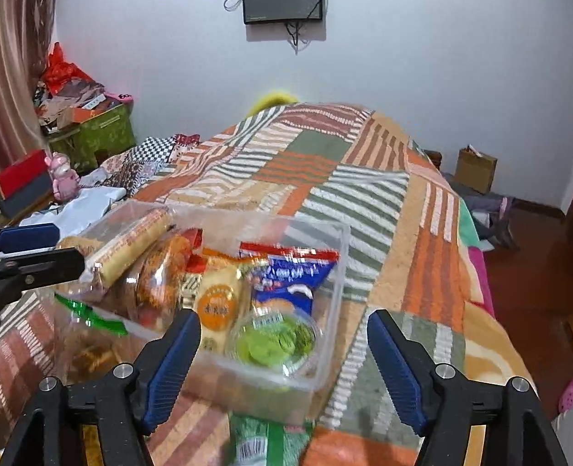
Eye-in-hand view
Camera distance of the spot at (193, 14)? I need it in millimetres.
1149
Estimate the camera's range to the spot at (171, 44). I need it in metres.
1.267
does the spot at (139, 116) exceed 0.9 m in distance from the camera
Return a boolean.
True
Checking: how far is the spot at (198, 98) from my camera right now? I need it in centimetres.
146.8
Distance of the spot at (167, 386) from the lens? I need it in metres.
0.072
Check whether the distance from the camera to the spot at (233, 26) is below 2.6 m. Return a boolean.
True
